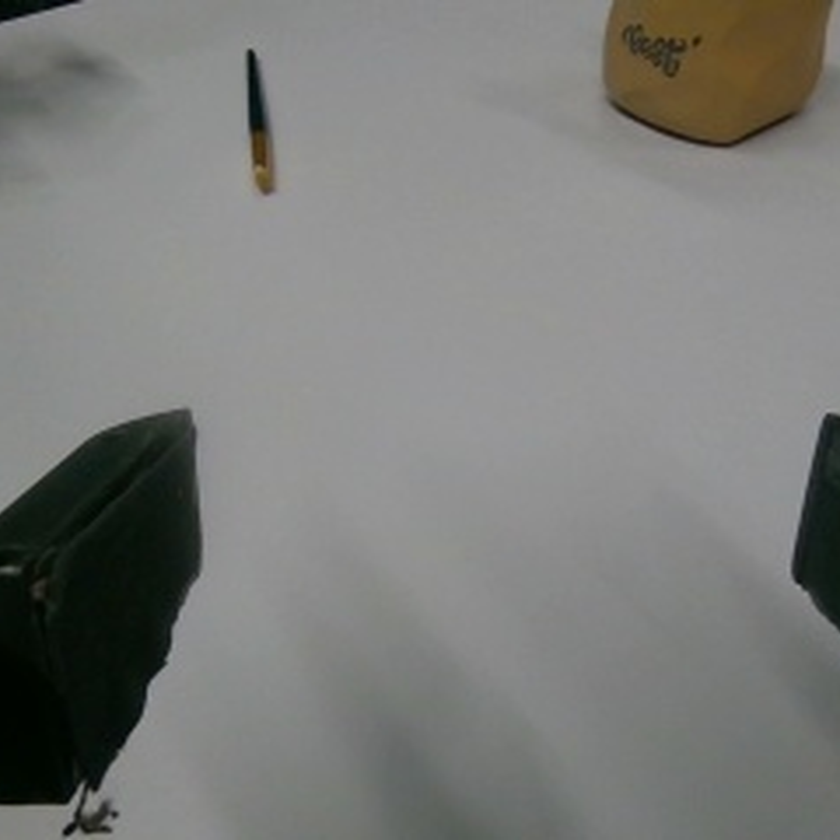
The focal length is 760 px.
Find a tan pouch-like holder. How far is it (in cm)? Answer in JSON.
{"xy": [715, 61], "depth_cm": 27.3}
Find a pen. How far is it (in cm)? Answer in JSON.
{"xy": [257, 78], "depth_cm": 38.0}
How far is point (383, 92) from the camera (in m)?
0.36
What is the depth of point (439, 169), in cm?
30.6
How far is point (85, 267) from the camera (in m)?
0.28
